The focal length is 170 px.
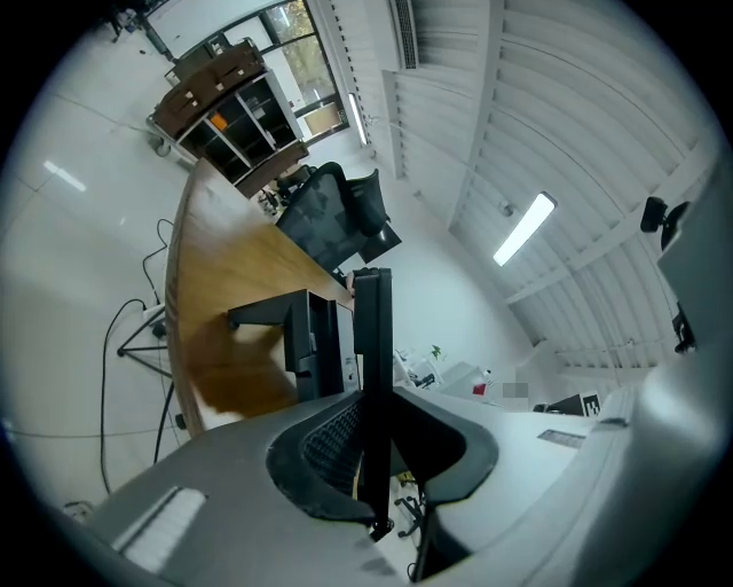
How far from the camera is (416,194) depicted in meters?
3.052

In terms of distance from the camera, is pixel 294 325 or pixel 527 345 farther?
pixel 527 345

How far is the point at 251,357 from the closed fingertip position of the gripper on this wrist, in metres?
0.126

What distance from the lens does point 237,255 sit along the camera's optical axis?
0.203 meters

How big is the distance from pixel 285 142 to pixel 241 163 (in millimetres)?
502

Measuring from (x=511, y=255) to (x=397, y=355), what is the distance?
1.645 meters

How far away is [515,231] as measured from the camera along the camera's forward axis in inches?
52.96

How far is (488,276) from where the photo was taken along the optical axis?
245.8 cm

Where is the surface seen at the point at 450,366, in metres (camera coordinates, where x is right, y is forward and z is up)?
(1.100, 2.114, -0.966)

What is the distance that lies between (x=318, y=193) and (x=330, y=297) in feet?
1.138

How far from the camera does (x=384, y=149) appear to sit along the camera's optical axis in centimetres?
301.7

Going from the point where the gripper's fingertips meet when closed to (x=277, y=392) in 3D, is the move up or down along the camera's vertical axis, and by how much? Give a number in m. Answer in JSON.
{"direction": "down", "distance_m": 0.044}

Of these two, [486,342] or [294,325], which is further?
[486,342]

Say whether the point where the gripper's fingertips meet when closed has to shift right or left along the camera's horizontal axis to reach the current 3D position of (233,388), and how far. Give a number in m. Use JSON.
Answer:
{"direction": "left", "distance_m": 0.115}

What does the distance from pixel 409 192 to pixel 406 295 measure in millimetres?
2152

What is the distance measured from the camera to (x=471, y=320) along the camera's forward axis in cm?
227.3

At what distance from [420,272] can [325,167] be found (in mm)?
2277

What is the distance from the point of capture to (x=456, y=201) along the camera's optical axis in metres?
2.150

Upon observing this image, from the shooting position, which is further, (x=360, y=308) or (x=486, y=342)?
(x=486, y=342)

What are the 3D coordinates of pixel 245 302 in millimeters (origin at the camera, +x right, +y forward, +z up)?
(-144, 177, -8)

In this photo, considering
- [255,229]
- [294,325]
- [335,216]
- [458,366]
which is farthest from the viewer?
[458,366]

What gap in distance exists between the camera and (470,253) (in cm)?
259.8

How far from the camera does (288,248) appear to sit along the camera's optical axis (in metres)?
0.432

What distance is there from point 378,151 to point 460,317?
3844 mm

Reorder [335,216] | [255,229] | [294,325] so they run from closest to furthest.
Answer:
[294,325]
[255,229]
[335,216]

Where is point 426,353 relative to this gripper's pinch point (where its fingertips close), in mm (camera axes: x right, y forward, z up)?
(629, 1701, -600)

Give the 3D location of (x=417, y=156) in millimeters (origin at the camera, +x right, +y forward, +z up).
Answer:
(833, 2460, 2388)
